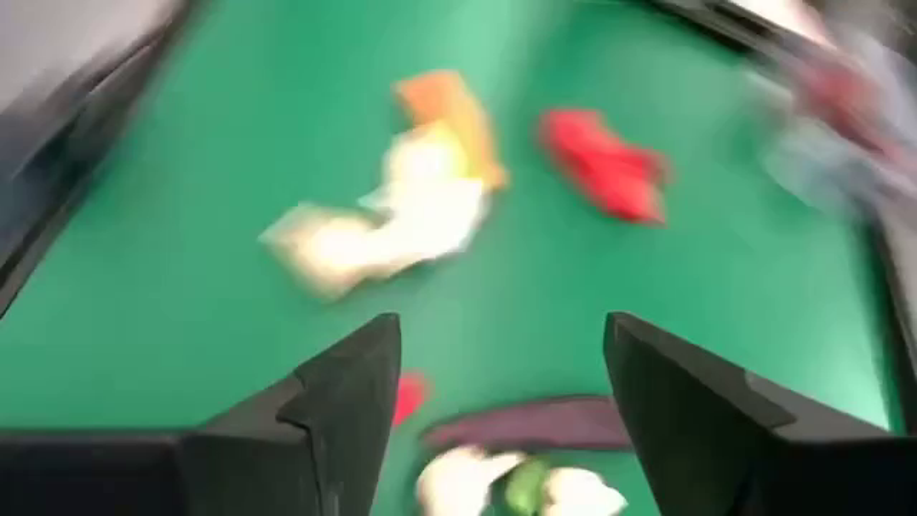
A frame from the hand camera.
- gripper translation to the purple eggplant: Right 5.7 cm; down 14.8 cm; forward 14.9 cm.
